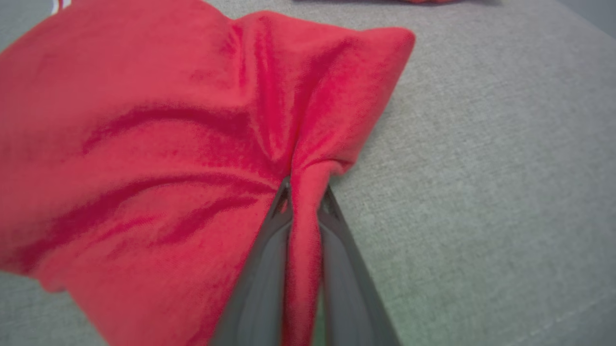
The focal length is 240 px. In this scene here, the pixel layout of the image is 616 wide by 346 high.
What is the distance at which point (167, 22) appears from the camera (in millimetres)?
120

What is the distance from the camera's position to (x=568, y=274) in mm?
89

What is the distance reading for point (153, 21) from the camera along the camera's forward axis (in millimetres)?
122
